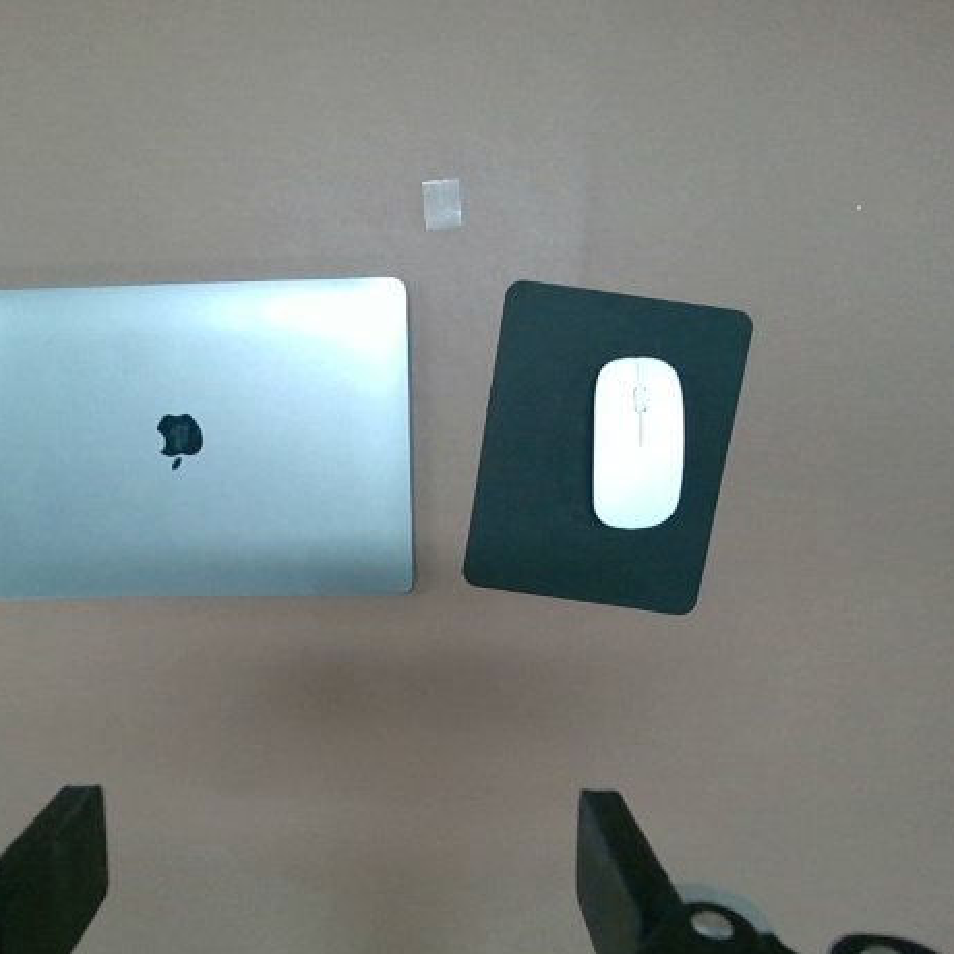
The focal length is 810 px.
- the mouse distance (gripper tips): 408 mm
- sideways alignment to the silver laptop: Left: 128 mm
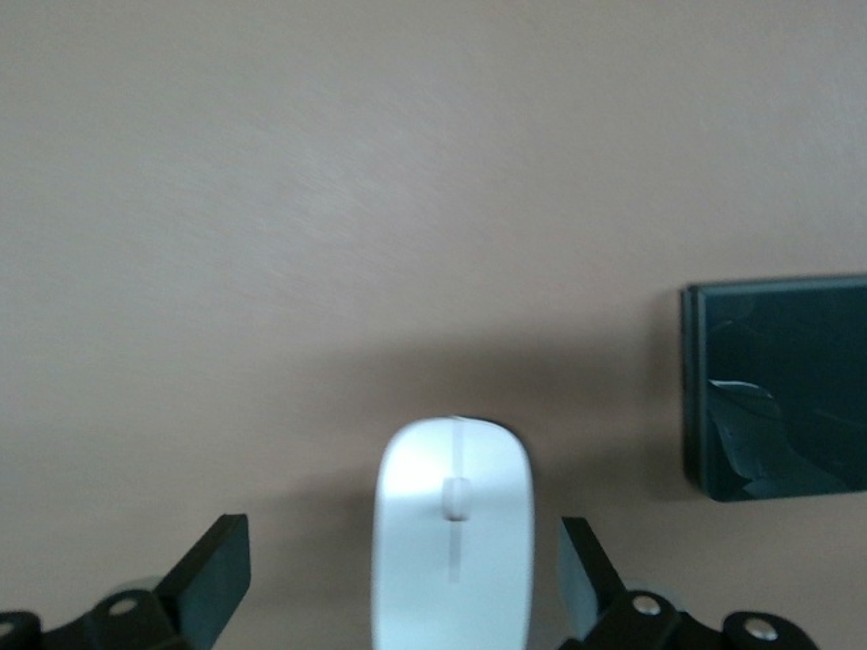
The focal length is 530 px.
- the mouse distance (gripper tips): 37 mm
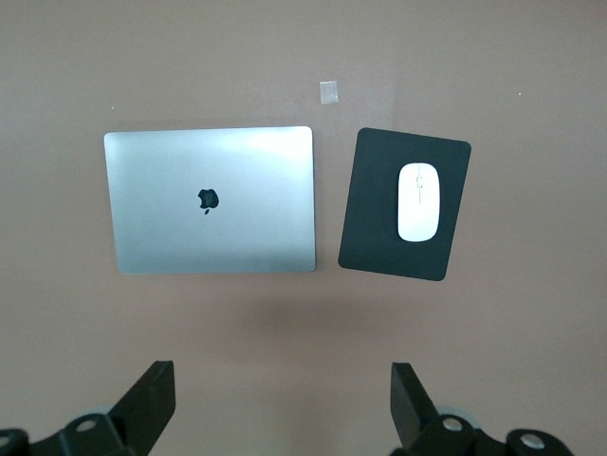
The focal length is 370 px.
- the silver laptop distance (gripper tips): 411 mm
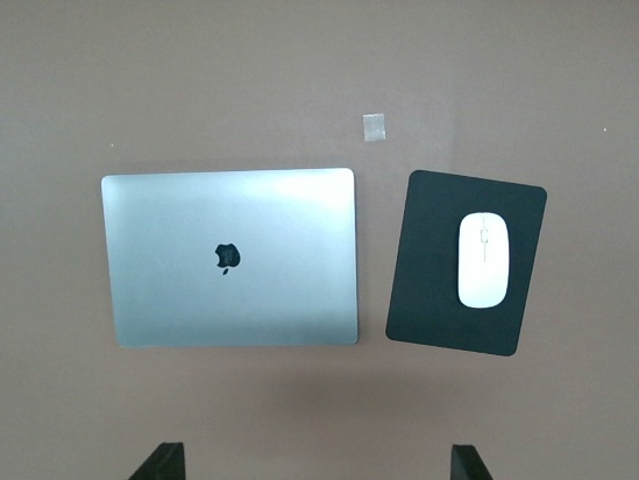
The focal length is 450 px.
- the silver laptop distance (gripper tips): 407 mm
